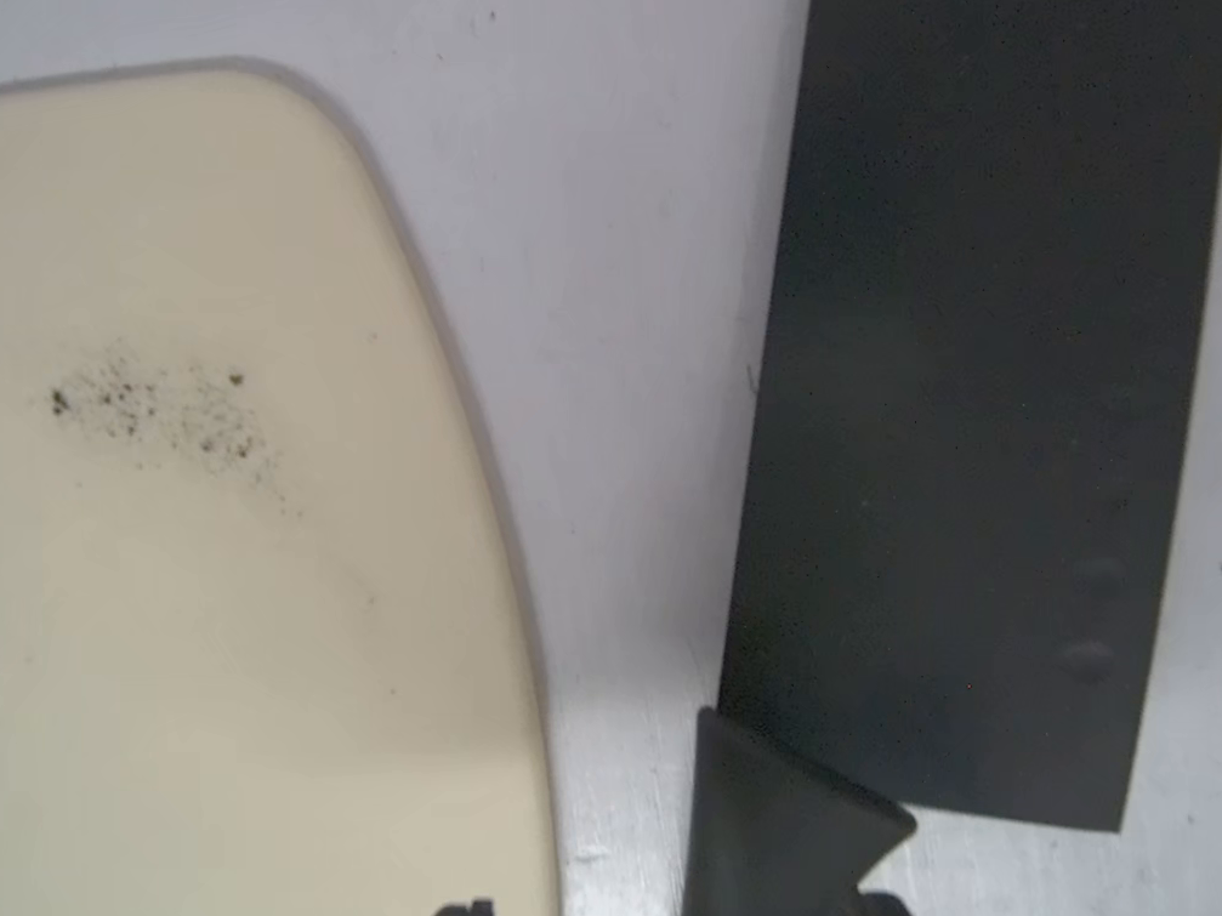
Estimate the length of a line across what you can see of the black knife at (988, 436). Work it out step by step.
True size ≈ 6.2 cm
Edges: (759, 402), (1179, 465)
Apparent size = √((1179 − 759)² + (465 − 402)²) = 425 px
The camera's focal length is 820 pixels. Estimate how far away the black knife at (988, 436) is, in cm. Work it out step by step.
Depth = focal length × true size / apparent size = 820 × 6.2 / 425 = 12.0 cm
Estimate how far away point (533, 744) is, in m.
0.13
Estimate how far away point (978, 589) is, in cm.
12.4
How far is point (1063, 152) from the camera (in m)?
0.12
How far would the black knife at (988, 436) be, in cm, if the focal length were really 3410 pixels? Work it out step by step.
Depth = focal length × true size / apparent size = 3410 × 6.2 / 425 = 49.7 cm
